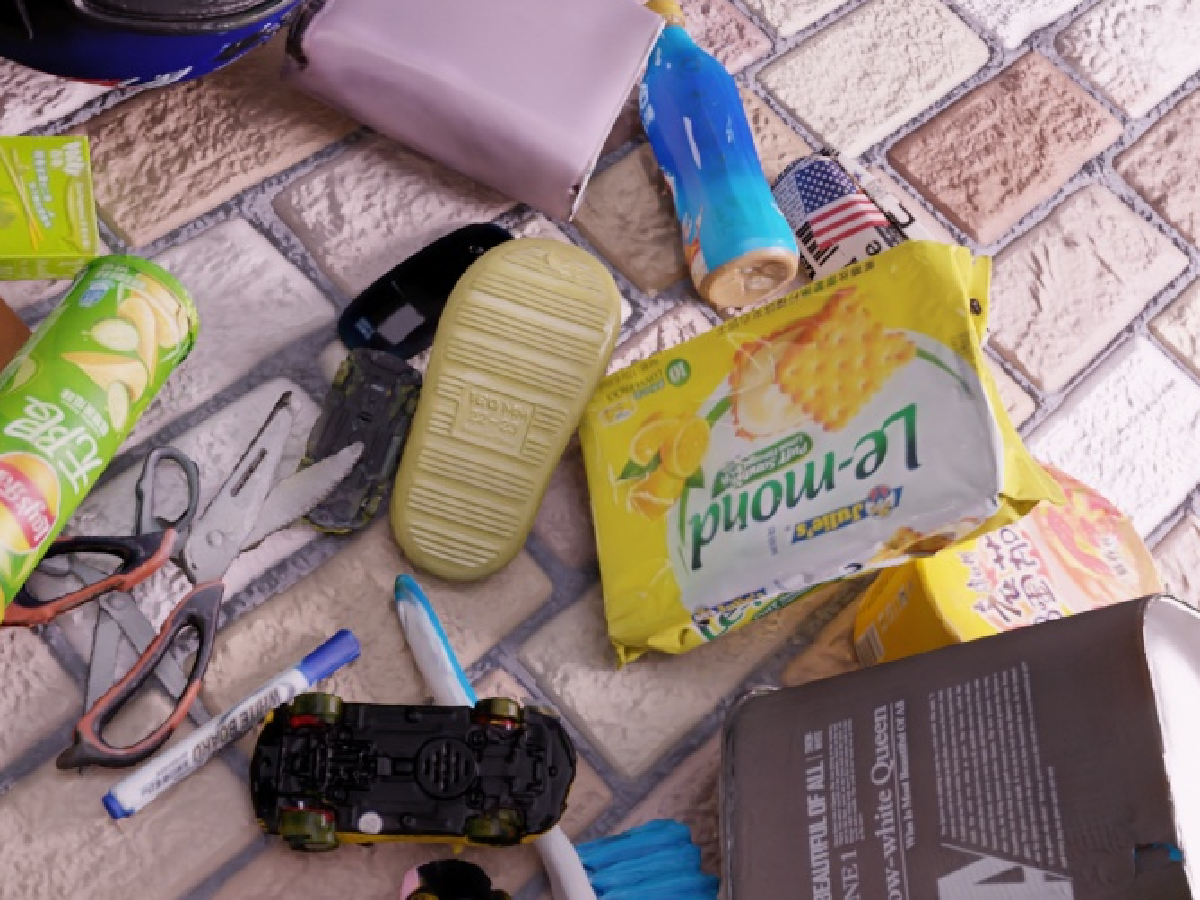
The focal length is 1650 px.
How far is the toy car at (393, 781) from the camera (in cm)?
76.9
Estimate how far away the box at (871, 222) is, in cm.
101.4
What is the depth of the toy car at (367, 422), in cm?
87.9
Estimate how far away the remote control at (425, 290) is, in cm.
94.9
